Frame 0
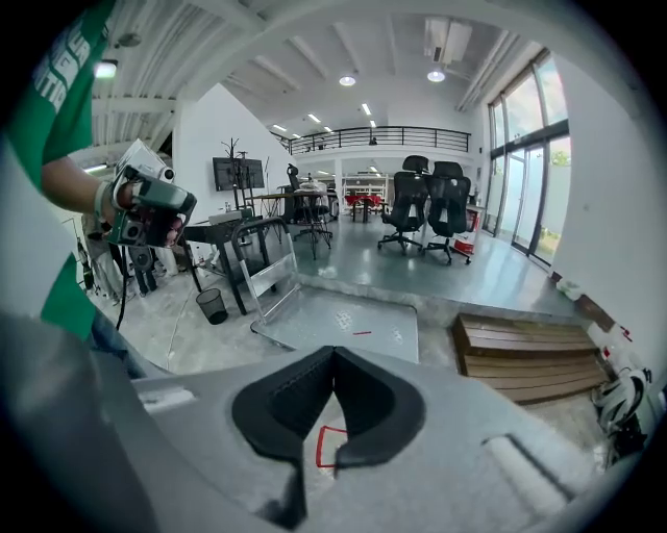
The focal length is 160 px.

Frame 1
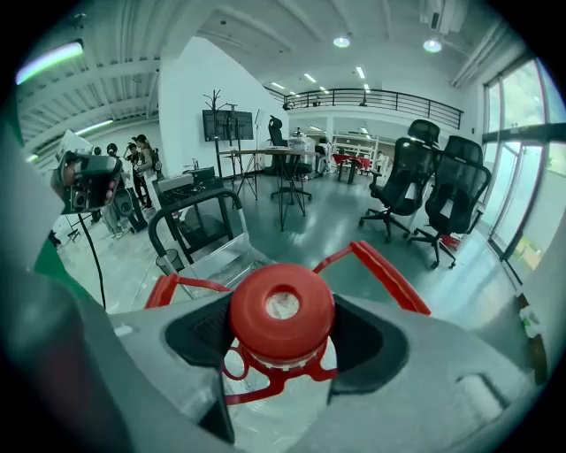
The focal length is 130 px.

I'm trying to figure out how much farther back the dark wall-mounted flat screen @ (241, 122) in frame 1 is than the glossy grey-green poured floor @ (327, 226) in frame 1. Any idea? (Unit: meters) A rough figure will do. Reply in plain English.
1.1 meters.
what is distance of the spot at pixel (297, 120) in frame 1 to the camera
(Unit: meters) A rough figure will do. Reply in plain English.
The camera is 5.3 meters from the spot at pixel (297, 120) in frame 1.
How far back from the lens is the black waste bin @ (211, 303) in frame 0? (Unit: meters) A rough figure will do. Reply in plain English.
Estimated at 1.1 meters.
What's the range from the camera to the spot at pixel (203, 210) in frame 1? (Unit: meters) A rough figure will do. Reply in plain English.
1.7 meters.
